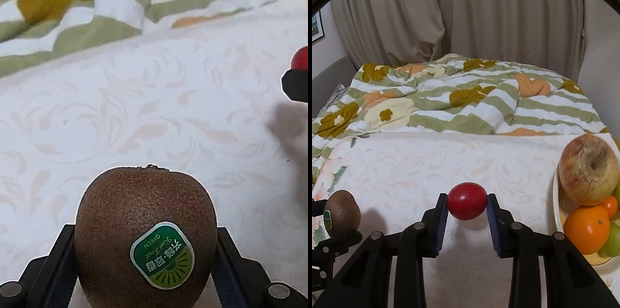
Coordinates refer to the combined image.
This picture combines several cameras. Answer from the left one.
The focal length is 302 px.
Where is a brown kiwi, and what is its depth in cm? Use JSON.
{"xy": [143, 243], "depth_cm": 8.7}
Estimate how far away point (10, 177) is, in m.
0.18
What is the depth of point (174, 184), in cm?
10.2
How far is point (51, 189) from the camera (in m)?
0.18
